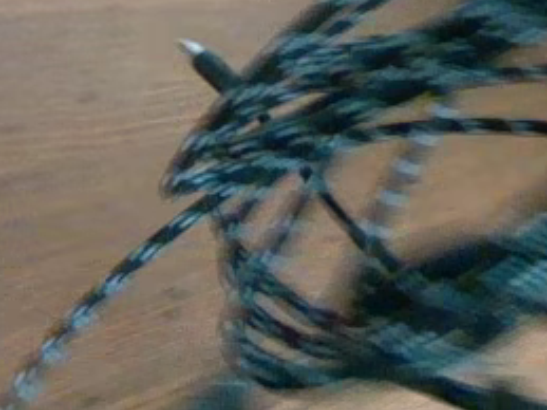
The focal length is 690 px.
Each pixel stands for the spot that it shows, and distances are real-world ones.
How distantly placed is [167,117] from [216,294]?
0.12 m

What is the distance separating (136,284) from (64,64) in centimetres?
14.4

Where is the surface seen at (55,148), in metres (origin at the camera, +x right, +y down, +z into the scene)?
(-0.112, -0.030, 0.378)

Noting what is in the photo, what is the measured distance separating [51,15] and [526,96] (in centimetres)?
37.1

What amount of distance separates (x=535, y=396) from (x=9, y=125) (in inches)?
12.85

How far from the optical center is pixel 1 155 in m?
0.36

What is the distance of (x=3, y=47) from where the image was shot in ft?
1.32

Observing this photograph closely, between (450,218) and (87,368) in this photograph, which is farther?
(450,218)

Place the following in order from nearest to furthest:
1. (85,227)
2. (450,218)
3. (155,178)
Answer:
(85,227) → (155,178) → (450,218)

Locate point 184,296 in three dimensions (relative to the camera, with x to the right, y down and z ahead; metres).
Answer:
(-0.042, 0.045, 0.354)

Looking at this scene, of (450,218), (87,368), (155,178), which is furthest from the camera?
(450,218)

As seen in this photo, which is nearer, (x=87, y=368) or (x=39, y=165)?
(x=87, y=368)

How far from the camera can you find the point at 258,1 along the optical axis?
50.6cm

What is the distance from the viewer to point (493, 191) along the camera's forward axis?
0.48 meters

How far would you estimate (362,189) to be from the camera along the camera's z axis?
0.43 meters

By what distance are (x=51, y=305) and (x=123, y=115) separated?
122 millimetres

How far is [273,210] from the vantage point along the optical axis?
396 mm

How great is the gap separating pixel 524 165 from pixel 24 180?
1.138 feet

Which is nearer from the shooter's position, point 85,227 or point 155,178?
point 85,227

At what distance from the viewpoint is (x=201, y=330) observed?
0.35m

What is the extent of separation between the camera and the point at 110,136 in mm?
394

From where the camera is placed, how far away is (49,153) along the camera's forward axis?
37.5 cm

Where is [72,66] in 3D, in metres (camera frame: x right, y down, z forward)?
(-0.113, -0.080, 0.412)
